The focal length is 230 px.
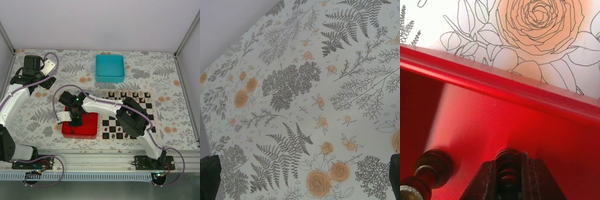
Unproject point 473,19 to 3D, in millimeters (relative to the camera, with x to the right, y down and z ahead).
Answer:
(-12, -37, 105)

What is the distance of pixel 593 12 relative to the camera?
3.92 inches

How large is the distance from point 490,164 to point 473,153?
0.094 feet

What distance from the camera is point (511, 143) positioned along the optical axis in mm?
109

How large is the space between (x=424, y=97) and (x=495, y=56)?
3.8 centimetres

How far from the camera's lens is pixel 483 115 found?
0.354 feet

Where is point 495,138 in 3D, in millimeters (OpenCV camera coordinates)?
(-2, 18, 109)

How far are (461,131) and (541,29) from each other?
0.060 m

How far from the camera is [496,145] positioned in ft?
0.359

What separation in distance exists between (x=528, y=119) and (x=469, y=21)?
0.052 metres

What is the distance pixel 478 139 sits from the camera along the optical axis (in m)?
0.110

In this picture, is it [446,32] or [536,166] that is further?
[446,32]

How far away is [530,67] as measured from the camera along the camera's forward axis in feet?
0.347

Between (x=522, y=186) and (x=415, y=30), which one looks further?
(x=415, y=30)

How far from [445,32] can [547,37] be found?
0.047 metres

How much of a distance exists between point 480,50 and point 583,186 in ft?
0.263

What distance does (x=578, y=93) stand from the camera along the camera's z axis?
4.11 inches

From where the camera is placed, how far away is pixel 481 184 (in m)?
0.070

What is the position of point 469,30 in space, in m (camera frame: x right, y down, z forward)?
(-0.014, -0.032, 0.106)

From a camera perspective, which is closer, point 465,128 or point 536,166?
point 536,166

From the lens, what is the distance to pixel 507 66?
0.351 ft
